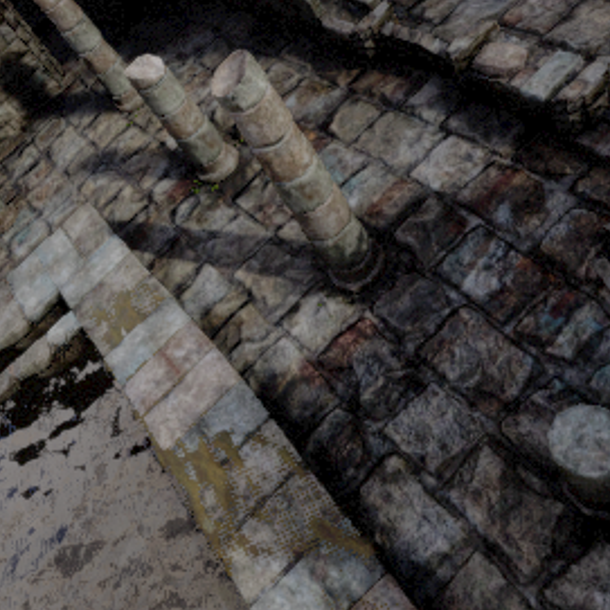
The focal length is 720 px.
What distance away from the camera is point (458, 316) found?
8.10 meters

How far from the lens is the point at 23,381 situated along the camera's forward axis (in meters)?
10.9

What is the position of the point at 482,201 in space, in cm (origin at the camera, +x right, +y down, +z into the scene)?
(203, -126, 873)

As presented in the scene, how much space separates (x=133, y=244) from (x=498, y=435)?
20.5ft

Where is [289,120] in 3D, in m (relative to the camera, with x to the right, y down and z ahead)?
(-0.17, -1.82, 6.91)

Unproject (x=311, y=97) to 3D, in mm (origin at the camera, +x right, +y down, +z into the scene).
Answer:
(77, -3297, 11174)

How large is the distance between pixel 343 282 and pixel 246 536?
120 inches

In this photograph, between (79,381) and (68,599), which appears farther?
(79,381)

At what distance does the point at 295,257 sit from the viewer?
31.2 feet

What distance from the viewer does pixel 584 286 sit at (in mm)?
7707

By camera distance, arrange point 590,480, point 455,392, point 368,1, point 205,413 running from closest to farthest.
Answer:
point 590,480 → point 455,392 → point 205,413 → point 368,1

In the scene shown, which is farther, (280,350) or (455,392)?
(280,350)

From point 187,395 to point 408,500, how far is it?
2777mm

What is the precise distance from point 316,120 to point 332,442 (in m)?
5.12

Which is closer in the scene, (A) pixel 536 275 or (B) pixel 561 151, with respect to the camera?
(A) pixel 536 275

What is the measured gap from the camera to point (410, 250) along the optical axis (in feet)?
28.8

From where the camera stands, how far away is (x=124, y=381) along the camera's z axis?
30.1ft

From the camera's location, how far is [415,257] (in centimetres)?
871

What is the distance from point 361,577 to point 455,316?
283 centimetres

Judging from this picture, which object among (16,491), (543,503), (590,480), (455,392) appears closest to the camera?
(590,480)

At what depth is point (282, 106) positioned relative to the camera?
6.81 m

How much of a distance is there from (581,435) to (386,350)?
8.29ft

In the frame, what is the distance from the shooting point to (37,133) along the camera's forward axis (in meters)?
14.6
